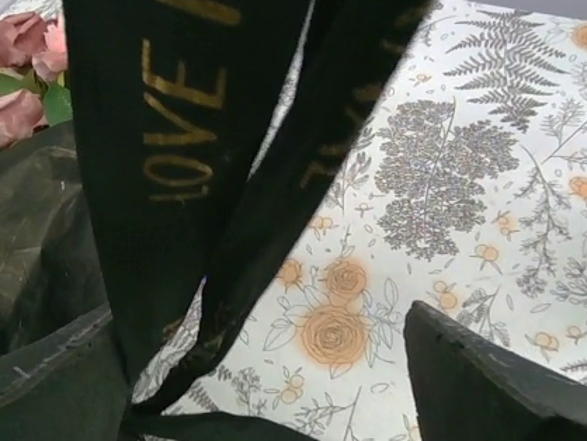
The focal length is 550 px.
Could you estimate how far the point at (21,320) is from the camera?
Around 30.4 cm
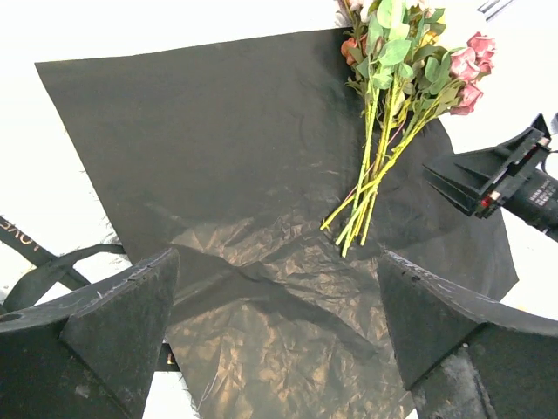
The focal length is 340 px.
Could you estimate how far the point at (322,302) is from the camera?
Around 40.7 cm
